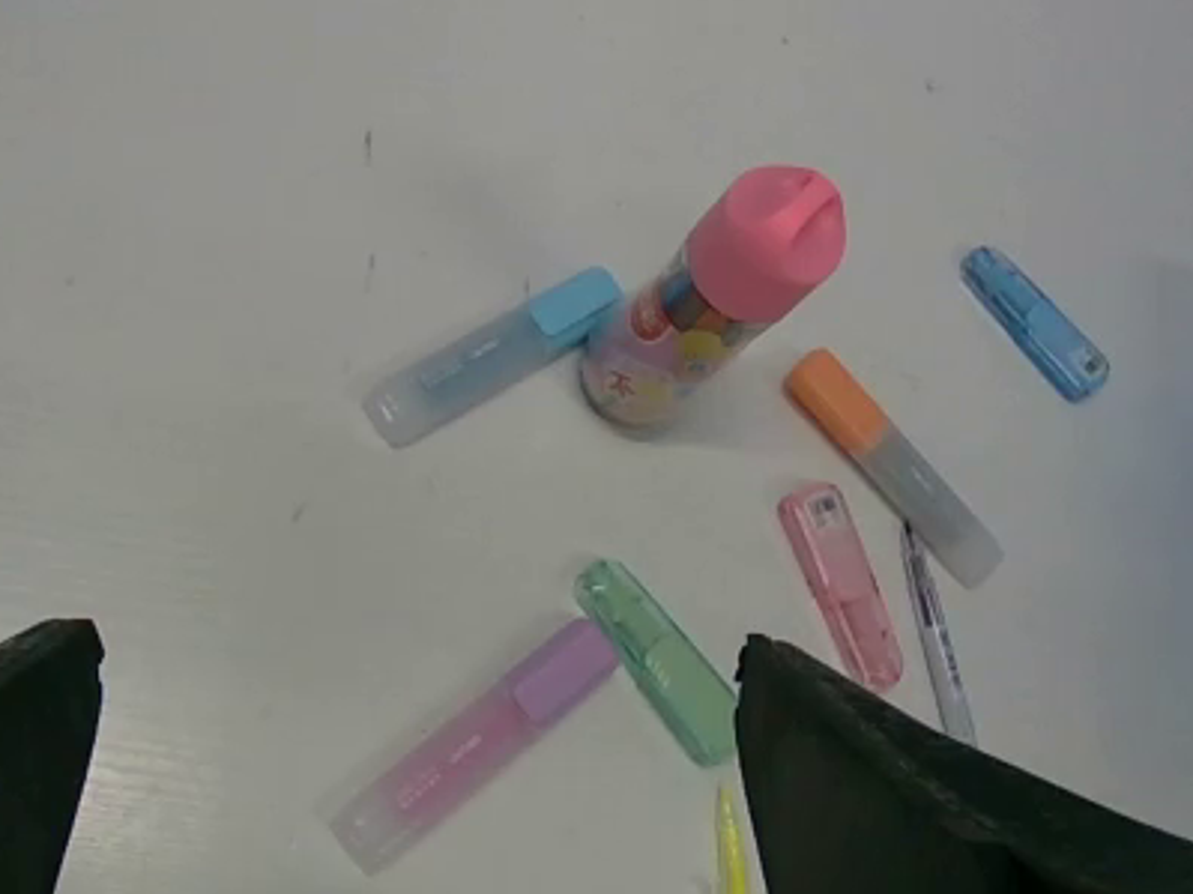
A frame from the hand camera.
Let's figure out how wide the pink-capped bottle seen at (772, 237) is. Answer in a sentence. Answer: The real width of the pink-capped bottle seen at (772, 237) is roughly 3.6 cm.
Which is closer: the grey pen seen at (952, 707), the pink-capped bottle seen at (772, 237)? Answer in a sentence. Answer: Looking at the grey pen seen at (952, 707) and the pink-capped bottle seen at (772, 237), what sits nearer the lens is the pink-capped bottle.
What's the depth to the yellow pen seen at (734, 880)? Answer in a sentence. Answer: Along the camera's viewing axis, the yellow pen seen at (734, 880) is 42.1 cm out.
